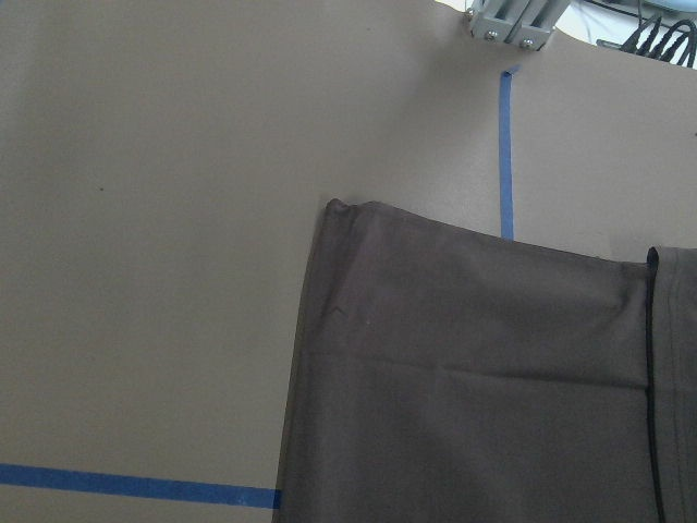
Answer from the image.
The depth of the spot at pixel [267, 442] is 30.0 centimeters.
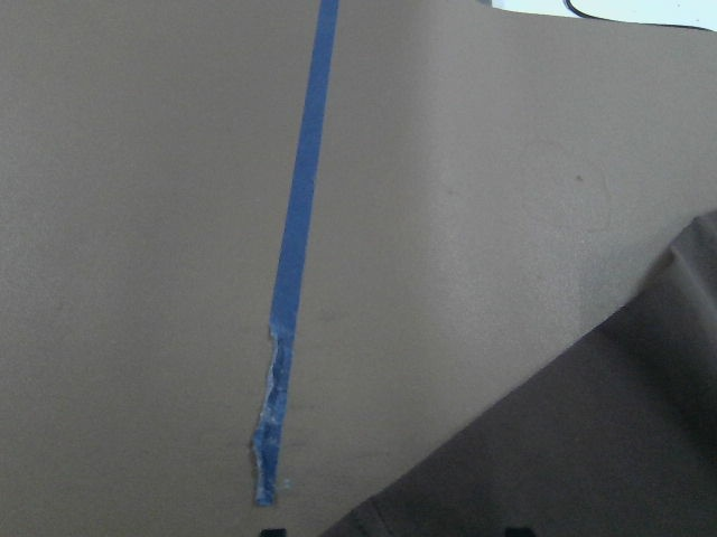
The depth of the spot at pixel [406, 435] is 17.3 centimeters.
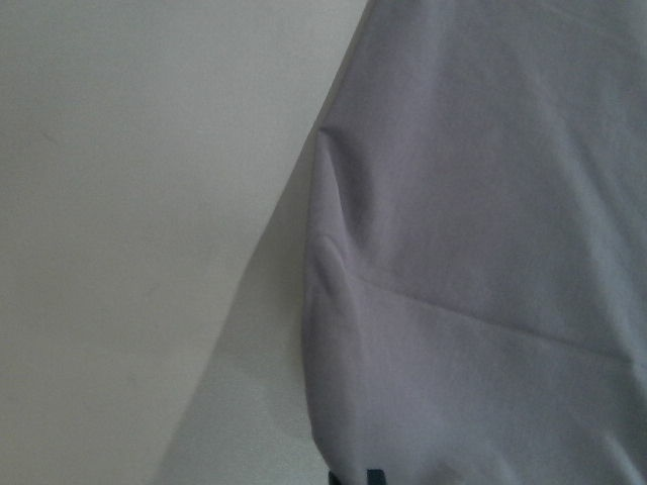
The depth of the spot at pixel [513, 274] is 22.7 centimeters.
